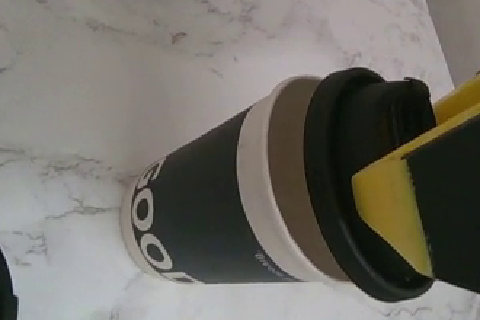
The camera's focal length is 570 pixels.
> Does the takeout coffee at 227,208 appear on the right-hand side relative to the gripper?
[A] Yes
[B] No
B
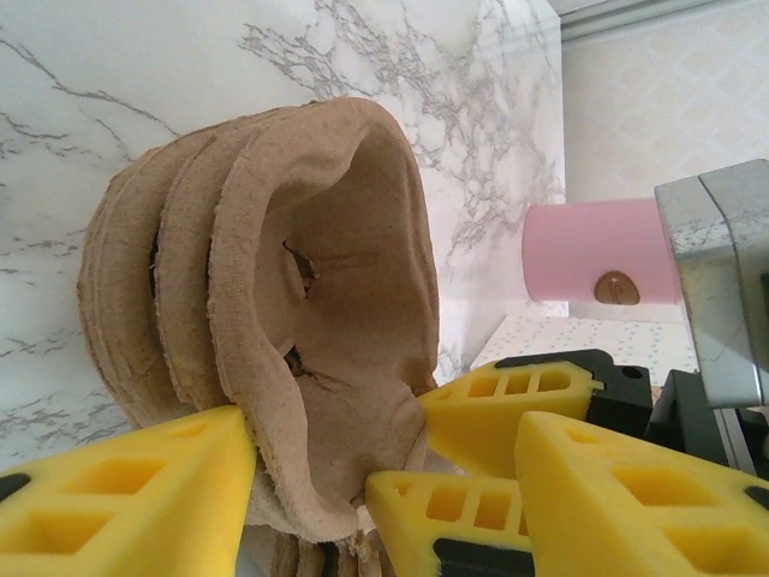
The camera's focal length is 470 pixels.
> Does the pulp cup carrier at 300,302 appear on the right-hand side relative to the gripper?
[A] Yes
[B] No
B
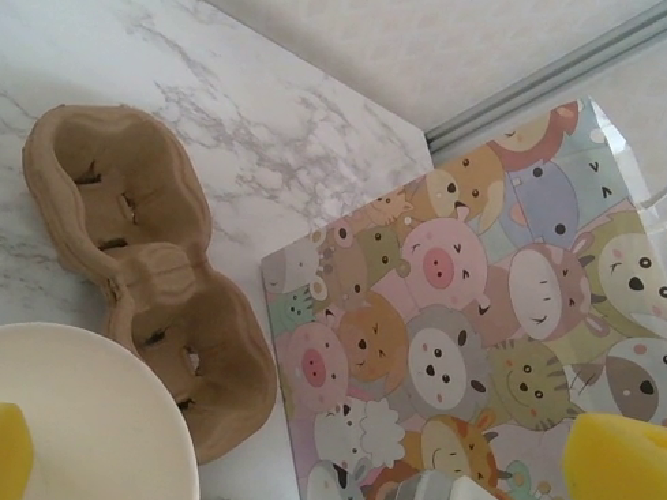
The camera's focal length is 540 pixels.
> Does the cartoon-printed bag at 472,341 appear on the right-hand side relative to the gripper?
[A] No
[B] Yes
B
